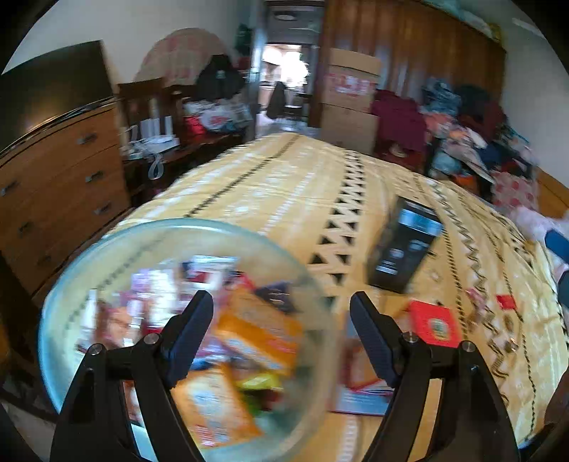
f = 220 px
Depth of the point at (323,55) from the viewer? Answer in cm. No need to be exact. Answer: 139
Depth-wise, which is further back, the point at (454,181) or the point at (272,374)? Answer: point at (454,181)
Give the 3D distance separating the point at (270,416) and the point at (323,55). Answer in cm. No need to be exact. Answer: 218
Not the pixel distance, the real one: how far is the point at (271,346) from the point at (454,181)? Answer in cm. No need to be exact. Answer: 182
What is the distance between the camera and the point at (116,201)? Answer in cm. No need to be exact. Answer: 89
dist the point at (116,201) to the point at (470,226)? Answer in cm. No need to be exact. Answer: 173
